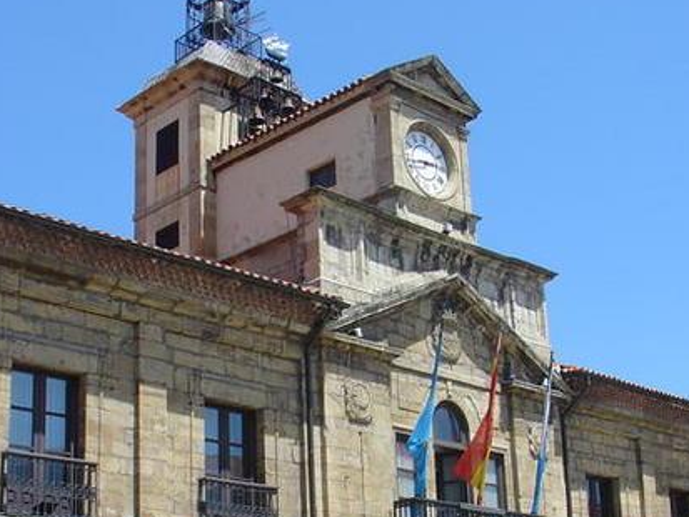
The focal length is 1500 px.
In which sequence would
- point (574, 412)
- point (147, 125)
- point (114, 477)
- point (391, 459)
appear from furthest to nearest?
1. point (147, 125)
2. point (574, 412)
3. point (391, 459)
4. point (114, 477)

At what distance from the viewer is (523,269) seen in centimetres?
2597

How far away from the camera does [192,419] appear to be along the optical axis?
1966 centimetres

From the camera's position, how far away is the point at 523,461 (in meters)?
24.7

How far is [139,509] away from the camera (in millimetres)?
18513

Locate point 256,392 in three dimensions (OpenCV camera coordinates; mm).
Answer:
(-1215, 1844, 20592)

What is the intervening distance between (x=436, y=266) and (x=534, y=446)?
3.48m

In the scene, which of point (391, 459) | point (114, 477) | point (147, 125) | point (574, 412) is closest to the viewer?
point (114, 477)

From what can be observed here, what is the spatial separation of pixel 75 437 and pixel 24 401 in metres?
0.82

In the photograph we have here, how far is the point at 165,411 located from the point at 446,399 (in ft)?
18.7

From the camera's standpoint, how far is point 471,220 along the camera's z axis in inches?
1026

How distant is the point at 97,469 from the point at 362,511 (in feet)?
15.0

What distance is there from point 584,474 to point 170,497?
31.7ft

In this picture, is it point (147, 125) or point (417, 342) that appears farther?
point (147, 125)

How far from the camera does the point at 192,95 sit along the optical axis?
29957 millimetres

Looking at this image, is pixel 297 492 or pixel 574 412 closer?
pixel 297 492

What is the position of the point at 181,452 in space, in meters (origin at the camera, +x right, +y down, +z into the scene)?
(-2.11, 2.51, 19.31)

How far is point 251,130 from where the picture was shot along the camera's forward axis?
98.9 ft

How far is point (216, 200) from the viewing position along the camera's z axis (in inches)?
1092

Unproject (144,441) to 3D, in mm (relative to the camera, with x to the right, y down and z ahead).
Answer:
(-2518, 2298, 18833)

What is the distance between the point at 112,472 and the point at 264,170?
31.0ft

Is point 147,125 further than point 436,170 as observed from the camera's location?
Yes

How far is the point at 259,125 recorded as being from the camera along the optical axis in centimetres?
3033
